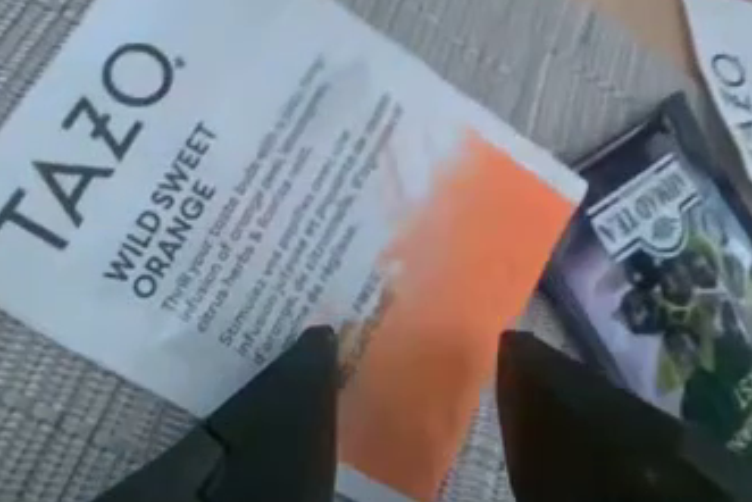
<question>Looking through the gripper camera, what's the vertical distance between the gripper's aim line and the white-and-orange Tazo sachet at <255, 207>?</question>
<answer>Up 25 mm</answer>
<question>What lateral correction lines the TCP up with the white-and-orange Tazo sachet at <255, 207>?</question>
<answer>Left 22 mm</answer>
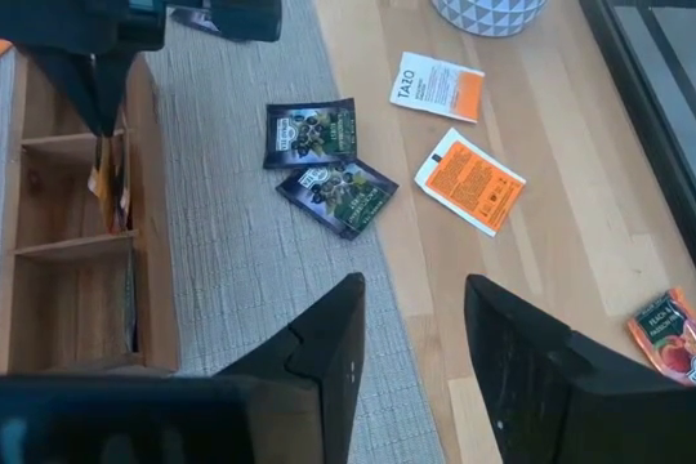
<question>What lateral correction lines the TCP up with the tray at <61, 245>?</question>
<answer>Left 197 mm</answer>
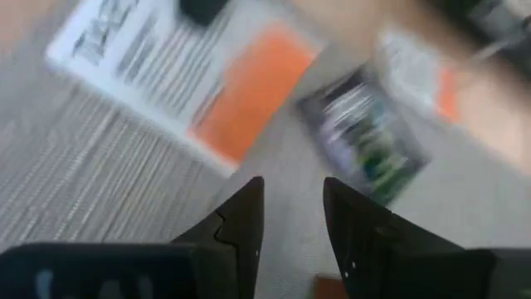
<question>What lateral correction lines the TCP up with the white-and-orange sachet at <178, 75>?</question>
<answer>Left 49 mm</answer>
